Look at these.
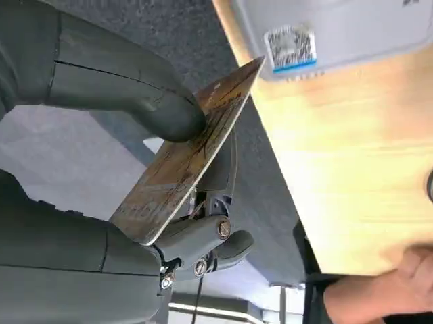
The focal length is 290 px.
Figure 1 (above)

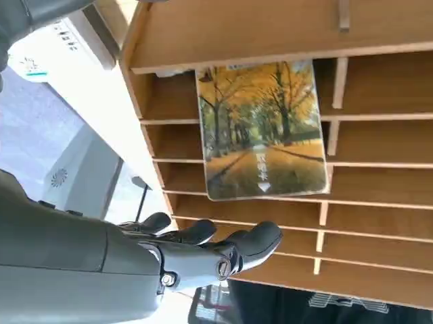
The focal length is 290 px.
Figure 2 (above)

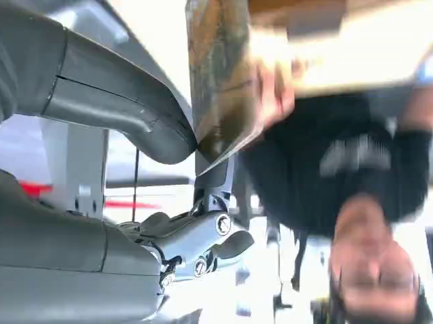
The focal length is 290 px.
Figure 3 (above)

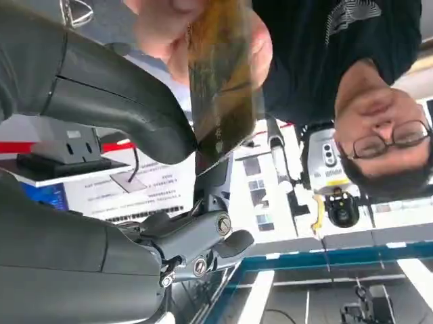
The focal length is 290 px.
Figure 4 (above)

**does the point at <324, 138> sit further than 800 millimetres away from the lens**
Yes

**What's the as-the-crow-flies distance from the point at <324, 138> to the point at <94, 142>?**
~1284 millimetres

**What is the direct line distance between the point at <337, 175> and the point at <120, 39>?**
Looks like 1949 millimetres.

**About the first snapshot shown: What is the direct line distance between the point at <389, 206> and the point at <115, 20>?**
Around 1083 millimetres.

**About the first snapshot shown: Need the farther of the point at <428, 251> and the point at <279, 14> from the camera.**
the point at <428, 251>

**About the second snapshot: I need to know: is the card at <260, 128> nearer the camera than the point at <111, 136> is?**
Yes

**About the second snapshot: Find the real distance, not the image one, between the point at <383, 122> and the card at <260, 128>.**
Around 66 millimetres.

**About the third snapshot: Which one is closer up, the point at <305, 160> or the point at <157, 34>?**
The point at <157, 34>, by the look of it.

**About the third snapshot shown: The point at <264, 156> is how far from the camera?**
841 millimetres from the camera.

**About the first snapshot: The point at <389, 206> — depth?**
That's 315 millimetres.

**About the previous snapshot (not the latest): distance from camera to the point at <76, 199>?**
Maybe 1205 millimetres.

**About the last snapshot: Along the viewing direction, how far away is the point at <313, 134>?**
The camera is 1799 millimetres from the point at <313, 134>.

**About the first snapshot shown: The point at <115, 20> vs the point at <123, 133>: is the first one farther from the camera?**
No

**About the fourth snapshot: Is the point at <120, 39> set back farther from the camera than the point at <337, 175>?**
Yes

